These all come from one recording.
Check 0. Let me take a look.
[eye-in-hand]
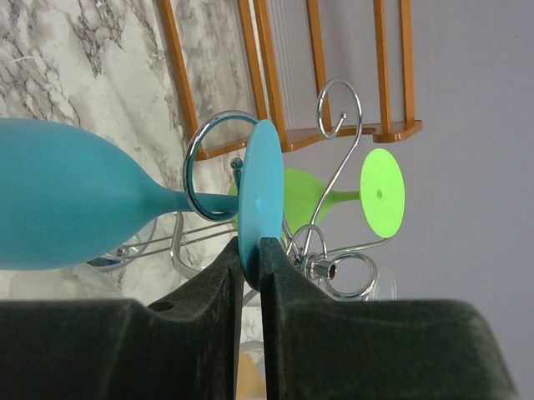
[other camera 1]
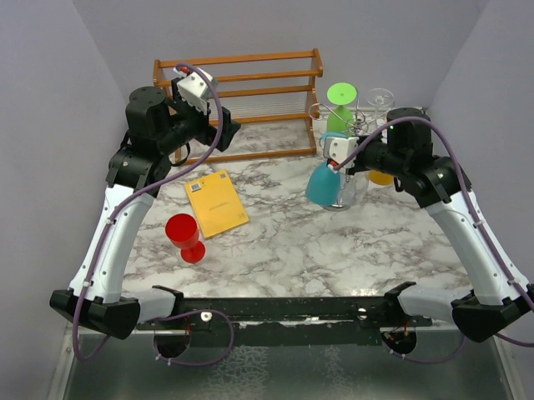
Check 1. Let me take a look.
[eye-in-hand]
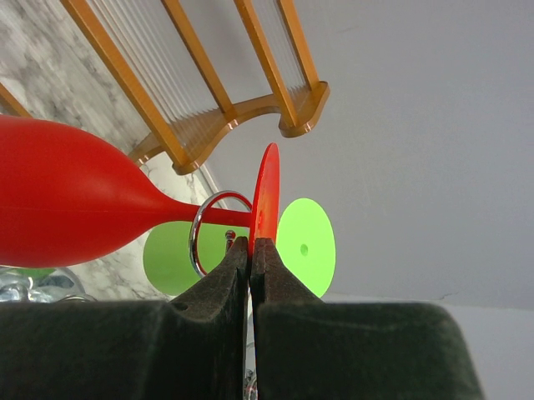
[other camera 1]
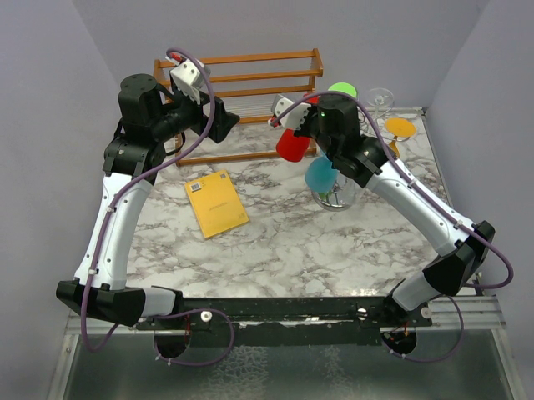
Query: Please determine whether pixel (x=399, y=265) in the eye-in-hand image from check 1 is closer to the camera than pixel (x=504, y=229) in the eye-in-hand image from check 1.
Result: No
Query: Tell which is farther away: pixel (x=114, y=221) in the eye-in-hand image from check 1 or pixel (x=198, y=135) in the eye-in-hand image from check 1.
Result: Pixel (x=198, y=135) in the eye-in-hand image from check 1
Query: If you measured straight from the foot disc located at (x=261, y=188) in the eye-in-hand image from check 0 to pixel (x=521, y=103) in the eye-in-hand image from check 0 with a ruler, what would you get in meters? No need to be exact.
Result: Roughly 0.47 metres
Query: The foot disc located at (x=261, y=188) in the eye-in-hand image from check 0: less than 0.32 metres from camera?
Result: Yes
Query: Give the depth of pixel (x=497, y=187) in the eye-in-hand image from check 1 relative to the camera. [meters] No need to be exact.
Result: Roughly 0.47 metres
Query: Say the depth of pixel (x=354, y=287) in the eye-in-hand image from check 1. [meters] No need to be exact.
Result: Roughly 0.73 metres
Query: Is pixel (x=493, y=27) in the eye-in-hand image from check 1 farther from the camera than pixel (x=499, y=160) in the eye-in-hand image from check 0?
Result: No
